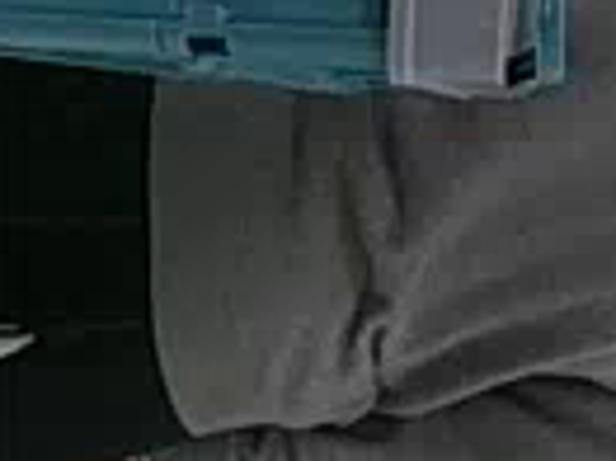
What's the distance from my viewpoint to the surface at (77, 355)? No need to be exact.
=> approx. 75 centimeters
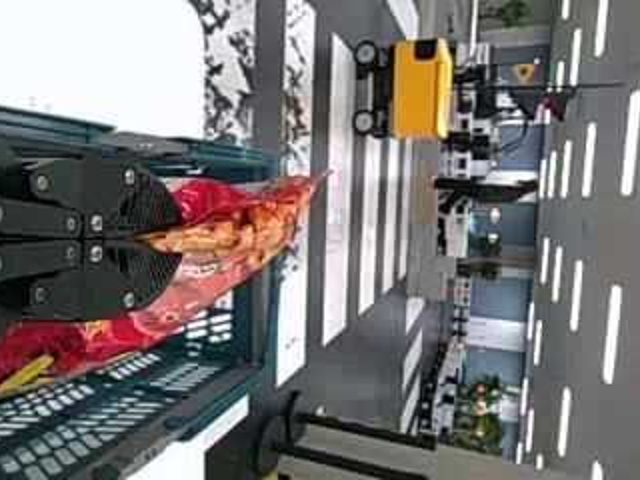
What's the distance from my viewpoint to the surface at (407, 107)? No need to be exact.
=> approx. 335 centimeters
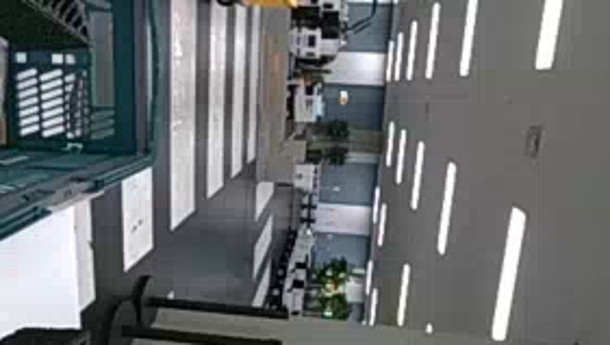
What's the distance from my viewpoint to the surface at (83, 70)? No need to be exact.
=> approx. 45 centimeters
